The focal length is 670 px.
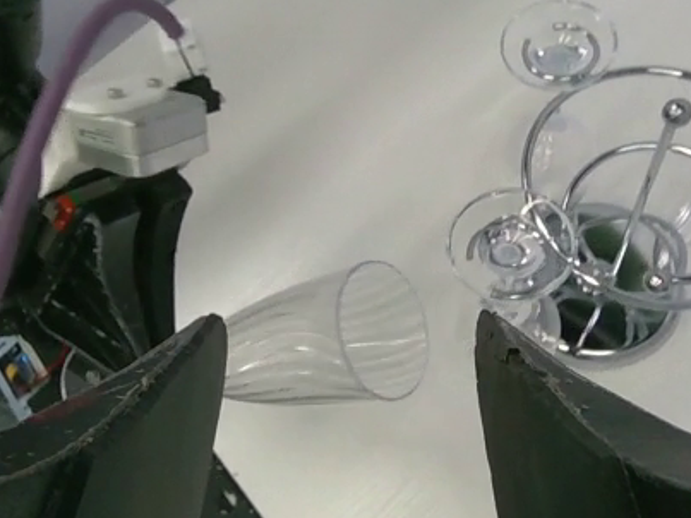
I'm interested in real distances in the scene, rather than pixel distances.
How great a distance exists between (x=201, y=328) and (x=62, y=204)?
0.183 metres

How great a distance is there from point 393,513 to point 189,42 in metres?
0.421

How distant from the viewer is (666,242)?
1.897ft

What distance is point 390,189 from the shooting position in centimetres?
66.4

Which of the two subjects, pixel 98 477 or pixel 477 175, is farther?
pixel 477 175

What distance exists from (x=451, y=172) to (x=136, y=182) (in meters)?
0.401

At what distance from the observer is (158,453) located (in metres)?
0.098

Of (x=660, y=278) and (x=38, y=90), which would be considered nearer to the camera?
(x=38, y=90)

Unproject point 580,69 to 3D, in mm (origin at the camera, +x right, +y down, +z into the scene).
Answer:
(152, -123, 426)

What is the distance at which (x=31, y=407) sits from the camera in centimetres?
65.6

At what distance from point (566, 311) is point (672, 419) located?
0.390 ft

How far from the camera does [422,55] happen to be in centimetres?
71.2

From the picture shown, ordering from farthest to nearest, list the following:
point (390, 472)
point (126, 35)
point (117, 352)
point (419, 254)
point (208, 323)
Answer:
point (126, 35) > point (419, 254) > point (390, 472) > point (117, 352) > point (208, 323)

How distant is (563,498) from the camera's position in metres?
0.086

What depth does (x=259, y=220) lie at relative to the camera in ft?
2.237

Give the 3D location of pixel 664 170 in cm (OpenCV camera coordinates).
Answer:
(29.6, -8.2, 61.0)

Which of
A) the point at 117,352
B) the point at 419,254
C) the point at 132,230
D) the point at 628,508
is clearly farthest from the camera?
the point at 419,254

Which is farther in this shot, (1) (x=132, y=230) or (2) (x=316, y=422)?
(2) (x=316, y=422)

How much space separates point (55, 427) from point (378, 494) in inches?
20.22

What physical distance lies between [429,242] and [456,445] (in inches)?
7.29

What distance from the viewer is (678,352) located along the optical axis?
551 mm

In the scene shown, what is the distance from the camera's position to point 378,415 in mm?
588

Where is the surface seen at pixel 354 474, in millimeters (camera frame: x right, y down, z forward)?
(8, 182, 574)
